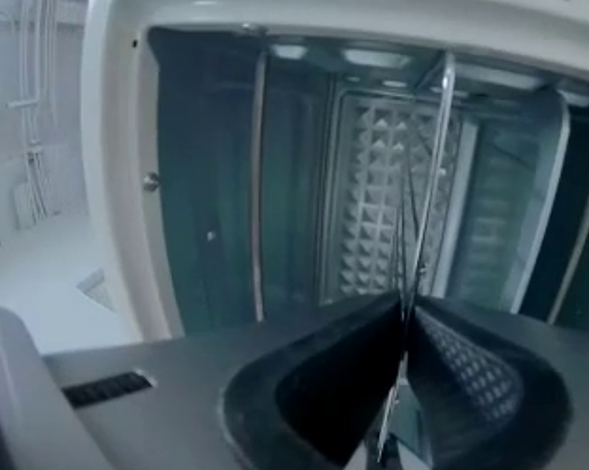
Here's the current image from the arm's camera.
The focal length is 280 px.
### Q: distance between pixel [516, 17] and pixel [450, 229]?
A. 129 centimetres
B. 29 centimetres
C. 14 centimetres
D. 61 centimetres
B.

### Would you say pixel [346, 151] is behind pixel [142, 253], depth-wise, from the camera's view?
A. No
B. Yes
B.

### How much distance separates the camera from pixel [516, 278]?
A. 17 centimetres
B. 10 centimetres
B.

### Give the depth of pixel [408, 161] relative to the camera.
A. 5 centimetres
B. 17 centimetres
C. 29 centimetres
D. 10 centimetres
C.

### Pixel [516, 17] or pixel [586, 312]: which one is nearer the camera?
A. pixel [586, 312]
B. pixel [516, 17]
B.

